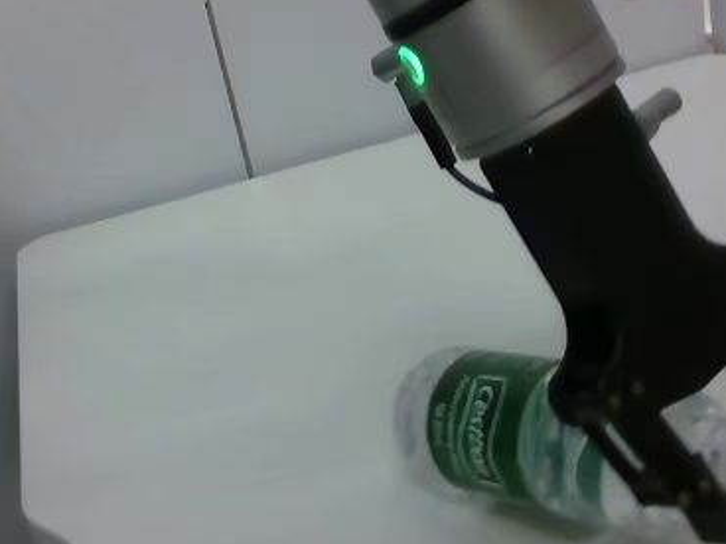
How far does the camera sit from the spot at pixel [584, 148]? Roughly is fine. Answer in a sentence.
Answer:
The distance between the lens and the spot at pixel [584, 148] is 15 in.
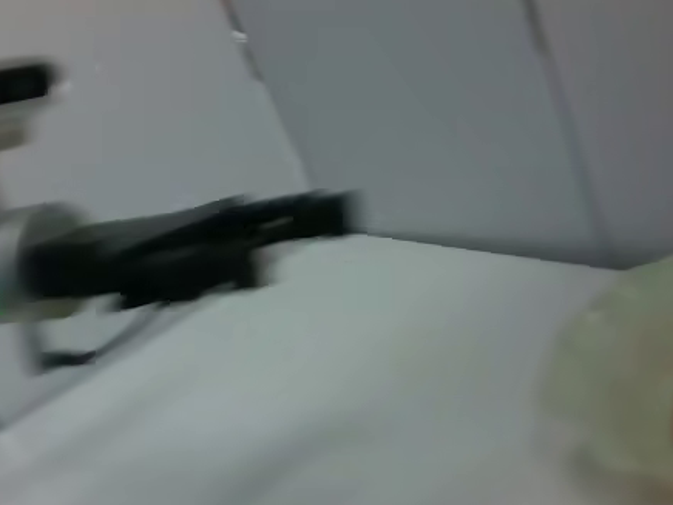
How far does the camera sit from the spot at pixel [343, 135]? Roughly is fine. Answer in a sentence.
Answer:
The distance between the lens and the spot at pixel [343, 135] is 37 in.
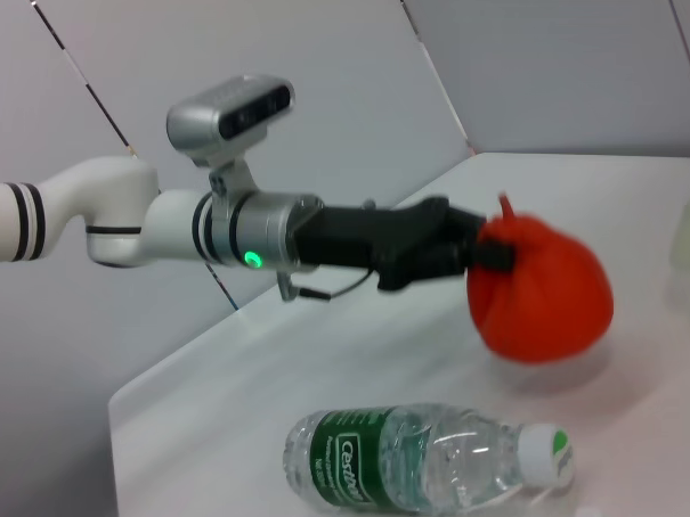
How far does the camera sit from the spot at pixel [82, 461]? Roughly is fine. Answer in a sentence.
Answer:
The distance between the lens and the spot at pixel [82, 461] is 34 in.
